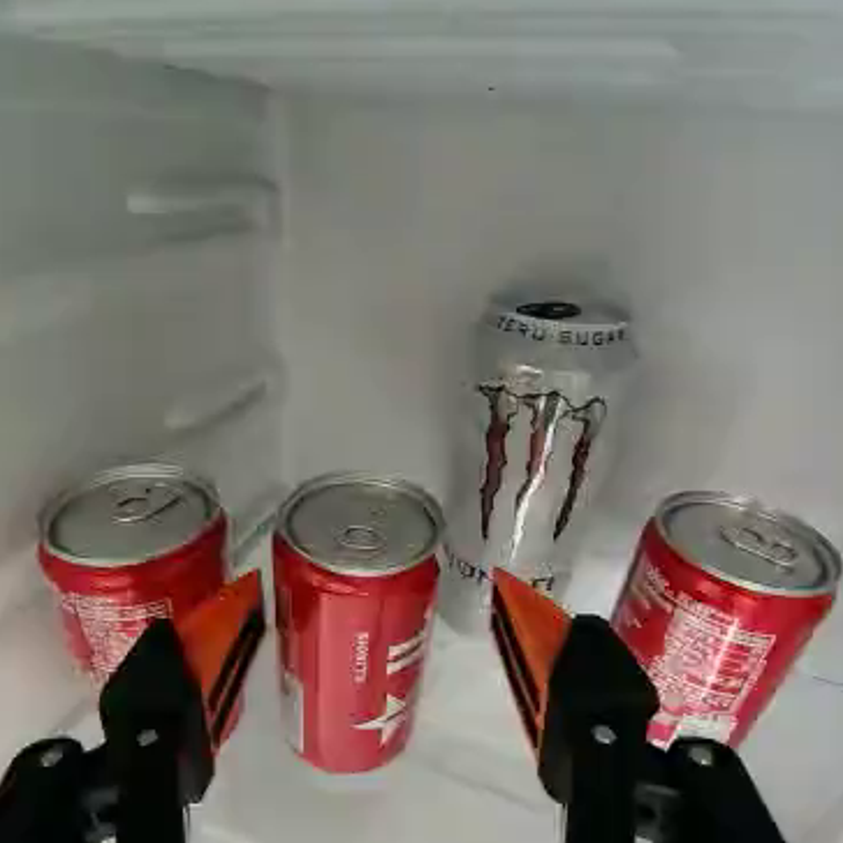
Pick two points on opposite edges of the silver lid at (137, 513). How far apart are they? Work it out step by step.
Actual size: about 5.3 cm
Edges: (43, 520), (219, 507)
Size in the image = sqrt((219 - 43)^2 + (520 - 507)^2) = 176 px
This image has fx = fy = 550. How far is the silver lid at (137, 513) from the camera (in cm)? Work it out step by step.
Distance = focal length * actual size / size in the image = 550 * 5.3 / 176 = 16.6 cm
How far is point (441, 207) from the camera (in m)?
0.25
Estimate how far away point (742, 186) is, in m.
0.21
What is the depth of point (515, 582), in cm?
18.1
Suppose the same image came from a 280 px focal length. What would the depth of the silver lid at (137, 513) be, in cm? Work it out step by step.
Distance = focal length * actual size / size in the image = 280 * 5.3 / 176 = 8.4 cm
